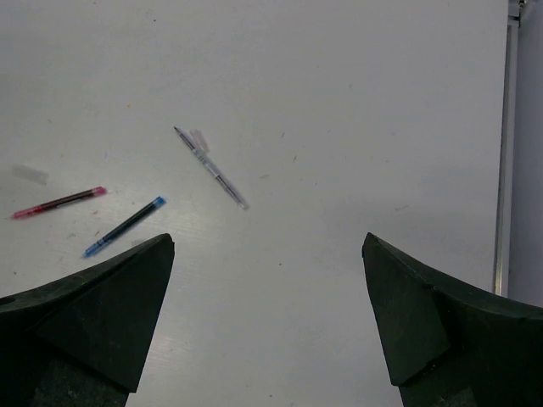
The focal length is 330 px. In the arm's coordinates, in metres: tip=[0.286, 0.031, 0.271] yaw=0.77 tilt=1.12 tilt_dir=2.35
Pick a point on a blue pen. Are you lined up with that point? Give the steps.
Blue pen: pixel (144, 212)
Going straight down, the gripper lands at: (277, 269)
Error right in the image ≈ -0.166 m
Error up in the image ≈ 0.069 m
Image right, in the arm's axes = (cos(yaw), sin(yaw)) = (cos(0.77), sin(0.77)) = (0.718, 0.696)
Image up, in the arm's axes = (-sin(yaw), cos(yaw)) = (-0.696, 0.718)
Move = error right * image right + error up * image up = -0.166 * (0.718, 0.696) + 0.069 * (-0.696, 0.718) = (-0.167, -0.066) m
New position = tip + move = (0.286, 0.031) + (-0.167, -0.066) = (0.119, -0.035) m
Length of the move = sqrt((-0.167)^2 + (-0.066)^2) = 0.180 m
Lined up (within 0.02 m)? 0.180 >= 0.02, so no
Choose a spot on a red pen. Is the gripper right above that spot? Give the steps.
Red pen: pixel (97, 191)
Going straight down, the gripper lands at: (277, 269)
Error right in the image ≈ -0.229 m
Error up in the image ≈ 0.095 m
Image right, in the arm's axes = (cos(yaw), sin(yaw)) = (cos(0.77), sin(0.77)) = (0.718, 0.696)
Image up, in the arm's axes = (-sin(yaw), cos(yaw)) = (-0.696, 0.718)
Move = error right * image right + error up * image up = -0.229 * (0.718, 0.696) + 0.095 * (-0.696, 0.718) = (-0.231, -0.091) m
New position = tip + move = (0.286, 0.031) + (-0.231, -0.091) = (0.055, -0.060) m
Length of the move = sqrt((-0.231)^2 + (-0.091)^2) = 0.248 m
Lined up (within 0.02 m)? 0.248 >= 0.02, so no
